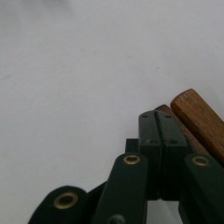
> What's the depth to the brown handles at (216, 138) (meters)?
0.078 meters
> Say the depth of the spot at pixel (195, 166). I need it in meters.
0.060 meters
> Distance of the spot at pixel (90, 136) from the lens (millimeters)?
121 millimeters
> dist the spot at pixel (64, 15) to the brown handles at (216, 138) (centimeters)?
15.5 centimeters
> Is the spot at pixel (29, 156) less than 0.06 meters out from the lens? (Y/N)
N
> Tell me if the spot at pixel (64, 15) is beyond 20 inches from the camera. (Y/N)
N
